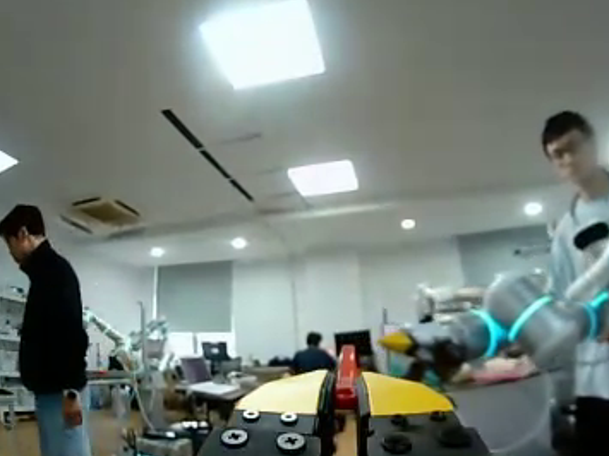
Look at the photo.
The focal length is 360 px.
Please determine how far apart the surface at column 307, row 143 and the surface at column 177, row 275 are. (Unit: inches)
142.6 in
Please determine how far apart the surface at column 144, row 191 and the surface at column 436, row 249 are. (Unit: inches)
150.3 in
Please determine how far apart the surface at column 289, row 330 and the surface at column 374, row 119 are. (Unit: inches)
130.9 in
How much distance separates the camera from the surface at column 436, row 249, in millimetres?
4856 mm
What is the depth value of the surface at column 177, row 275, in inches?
218.1 in
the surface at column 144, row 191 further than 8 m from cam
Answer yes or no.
no
